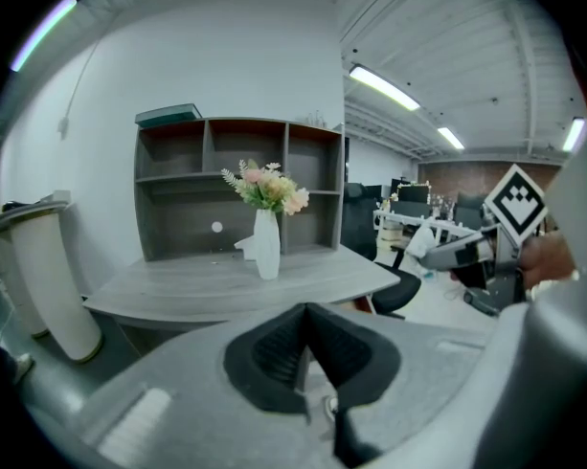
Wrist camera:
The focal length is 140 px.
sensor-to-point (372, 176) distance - 133.7 inches
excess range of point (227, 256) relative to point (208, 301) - 10.4 inches
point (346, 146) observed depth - 120.8 inches
